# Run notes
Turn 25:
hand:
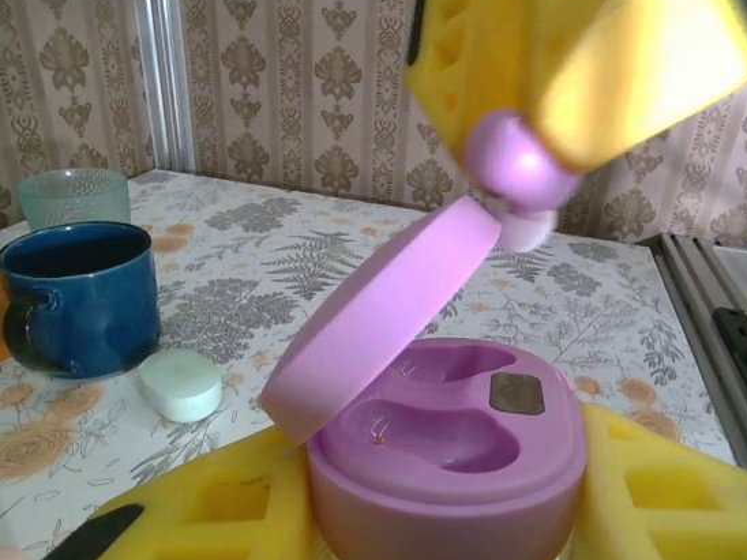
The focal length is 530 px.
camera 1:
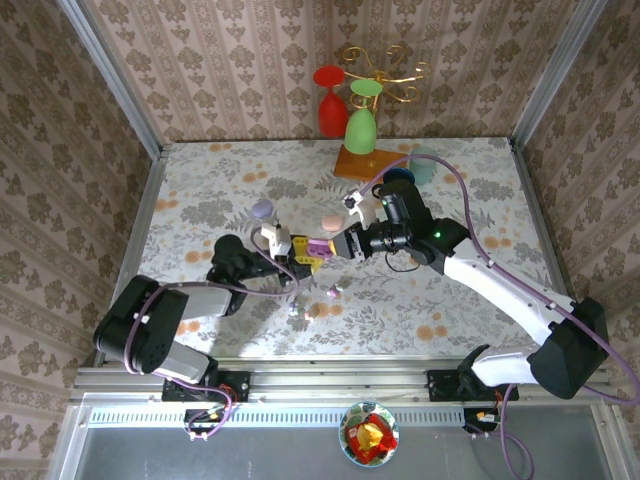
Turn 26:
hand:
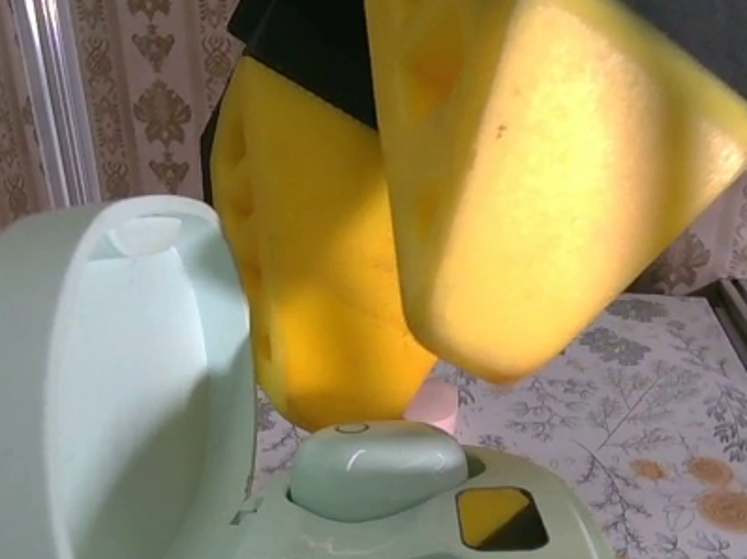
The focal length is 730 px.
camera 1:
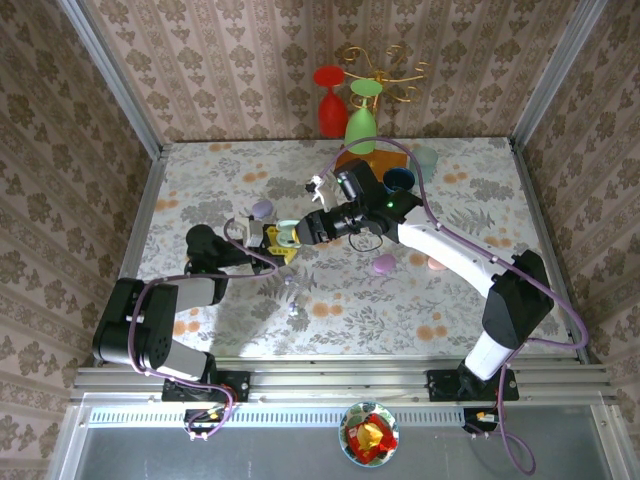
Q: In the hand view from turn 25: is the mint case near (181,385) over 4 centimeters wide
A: Yes.
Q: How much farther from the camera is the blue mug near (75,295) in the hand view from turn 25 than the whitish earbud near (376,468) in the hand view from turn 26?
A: 25.0 centimeters.
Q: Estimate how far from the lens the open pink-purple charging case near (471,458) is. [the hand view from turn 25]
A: 7.3 centimeters.
